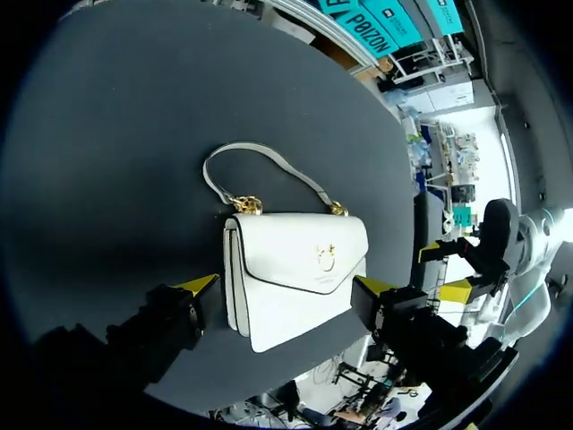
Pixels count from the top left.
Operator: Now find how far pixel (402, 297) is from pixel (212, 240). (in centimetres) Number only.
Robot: 17.7
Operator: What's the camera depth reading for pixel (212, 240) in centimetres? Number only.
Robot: 18.8
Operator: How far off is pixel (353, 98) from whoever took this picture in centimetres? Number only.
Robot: 38.6
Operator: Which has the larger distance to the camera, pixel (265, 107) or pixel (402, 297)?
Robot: pixel (265, 107)
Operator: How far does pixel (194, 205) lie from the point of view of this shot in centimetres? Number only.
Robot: 17.7
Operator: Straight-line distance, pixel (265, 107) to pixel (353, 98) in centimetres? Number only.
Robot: 28.2
